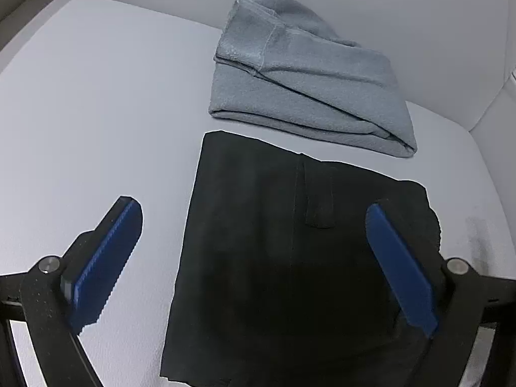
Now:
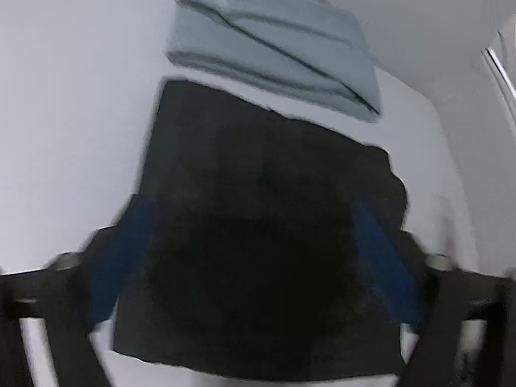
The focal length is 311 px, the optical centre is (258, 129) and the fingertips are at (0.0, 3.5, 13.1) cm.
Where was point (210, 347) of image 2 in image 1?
[252, 374]
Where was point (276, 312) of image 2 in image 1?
[316, 341]
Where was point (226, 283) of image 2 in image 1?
[268, 315]
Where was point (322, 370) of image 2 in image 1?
out of view
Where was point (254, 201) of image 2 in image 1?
[292, 240]
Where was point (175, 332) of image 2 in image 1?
[218, 359]
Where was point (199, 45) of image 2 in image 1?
[238, 100]
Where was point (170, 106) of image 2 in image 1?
[210, 157]
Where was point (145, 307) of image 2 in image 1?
[192, 336]
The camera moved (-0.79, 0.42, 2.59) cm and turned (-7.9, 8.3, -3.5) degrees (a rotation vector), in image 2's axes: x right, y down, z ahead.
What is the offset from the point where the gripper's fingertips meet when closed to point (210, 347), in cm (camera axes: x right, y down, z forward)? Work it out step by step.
Same point in image 1: (252, 374)
Lens distortion: too large to triangulate
Estimated depth ≈ 17.3 cm
Right of the camera ≈ -3.3 cm
Down from the camera ≈ 15.1 cm
From the fingertips = (right, down, depth) - fingertips = (-3.3, 15.1, 17.3) - (0.0, 3.5, 13.1) = (-3.3, 11.6, 4.2) cm
Between the fingers? no
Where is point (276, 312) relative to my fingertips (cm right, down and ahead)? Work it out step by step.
Same point in image 1: (316, 341)
Lens distortion: too large to triangulate
Estimated depth ≈ 20.7 cm
Right of the camera ≈ 1.4 cm
Down from the camera ≈ 14.1 cm
From the fingertips = (right, down, depth) - fingertips = (1.4, 14.1, 20.7) - (0.0, 3.5, 13.1) = (1.4, 10.6, 7.6) cm
Between the fingers? no
